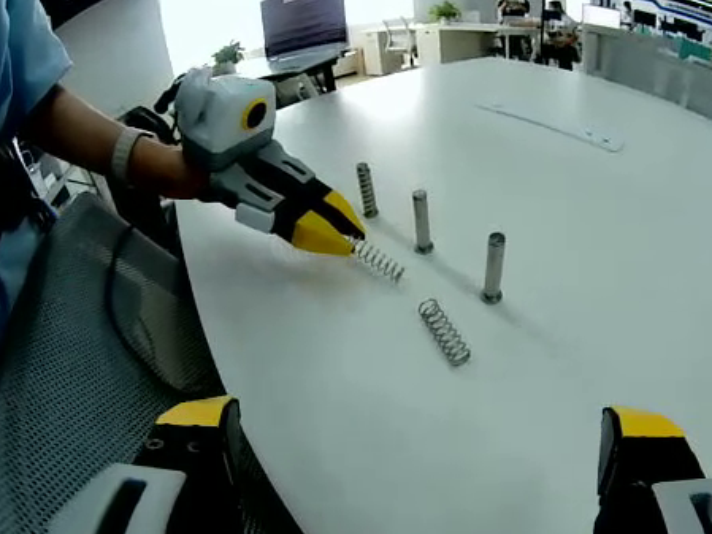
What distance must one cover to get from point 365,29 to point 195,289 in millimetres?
4749

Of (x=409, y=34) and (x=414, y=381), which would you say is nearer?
(x=414, y=381)

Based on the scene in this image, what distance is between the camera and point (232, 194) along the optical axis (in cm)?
24.3

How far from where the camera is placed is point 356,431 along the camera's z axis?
0.622ft

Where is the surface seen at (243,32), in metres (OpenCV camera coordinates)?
(-1.503, -2.775, 3.195)

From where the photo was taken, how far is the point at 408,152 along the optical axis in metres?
0.45

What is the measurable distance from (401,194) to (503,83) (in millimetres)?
594

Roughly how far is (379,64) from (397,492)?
183.46 inches

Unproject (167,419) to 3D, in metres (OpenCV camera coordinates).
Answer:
(-0.090, 0.070, 0.126)

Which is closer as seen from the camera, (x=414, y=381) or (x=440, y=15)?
(x=414, y=381)

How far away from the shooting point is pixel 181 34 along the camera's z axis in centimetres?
293.3

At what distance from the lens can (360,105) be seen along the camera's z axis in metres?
0.69

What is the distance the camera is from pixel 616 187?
0.31m

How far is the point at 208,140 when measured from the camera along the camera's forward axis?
0.22 m

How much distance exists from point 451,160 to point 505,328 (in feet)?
0.89

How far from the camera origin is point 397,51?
12.143 feet

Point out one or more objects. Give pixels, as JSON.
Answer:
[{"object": "mesh chair", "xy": [64, 352]}]

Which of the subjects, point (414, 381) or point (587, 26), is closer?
point (414, 381)
